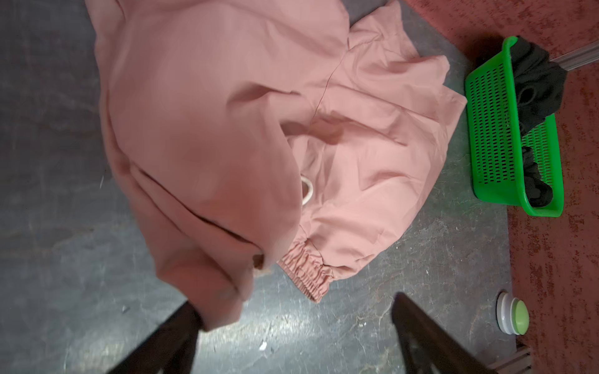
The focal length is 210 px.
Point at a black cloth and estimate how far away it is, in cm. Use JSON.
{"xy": [539, 77], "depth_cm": 53.8}
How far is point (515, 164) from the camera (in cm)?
42.1
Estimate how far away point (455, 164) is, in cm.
48.8
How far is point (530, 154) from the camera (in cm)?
51.8
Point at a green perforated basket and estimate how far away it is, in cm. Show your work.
Location: (496, 142)
Opposite edges: (505, 39), (520, 205)
Size in the image = sqrt((520 - 505)^2 + (205 - 39)^2) = 167 px
Actual size: about 33.2 cm
Distance = focal length * actual size / size in the image = 210 * 33.2 / 167 = 41.7 cm
